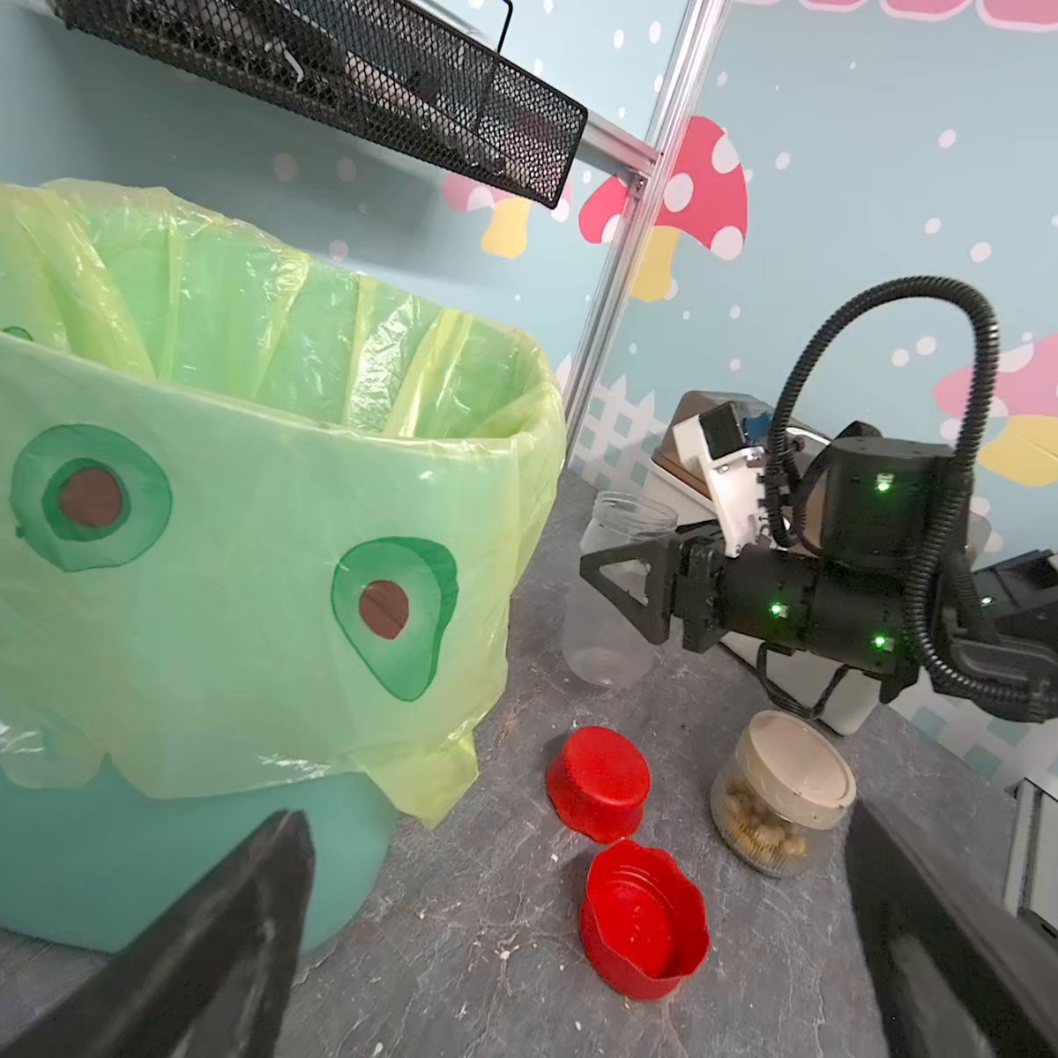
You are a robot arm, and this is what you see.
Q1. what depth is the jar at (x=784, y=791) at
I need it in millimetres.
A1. Around 389 mm

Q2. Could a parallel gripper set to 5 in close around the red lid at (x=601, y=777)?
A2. Yes

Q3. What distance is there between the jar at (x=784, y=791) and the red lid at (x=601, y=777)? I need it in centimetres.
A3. Around 12.0 cm

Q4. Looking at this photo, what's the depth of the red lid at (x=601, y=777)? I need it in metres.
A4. Around 0.397 m

